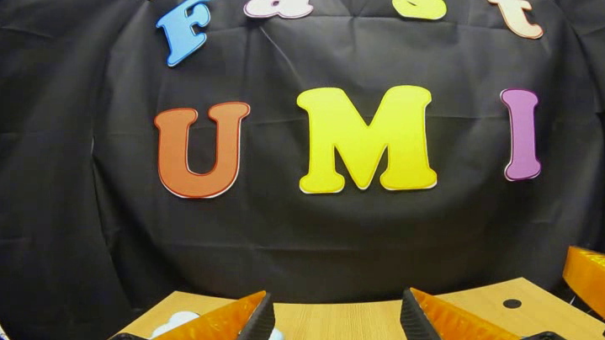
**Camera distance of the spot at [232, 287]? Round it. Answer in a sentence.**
Seen from the camera, the spot at [232, 287] lies at a depth of 68 centimeters.

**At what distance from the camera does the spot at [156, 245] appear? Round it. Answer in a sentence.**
The spot at [156, 245] is at a depth of 71 centimeters.

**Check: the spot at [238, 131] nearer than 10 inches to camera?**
no

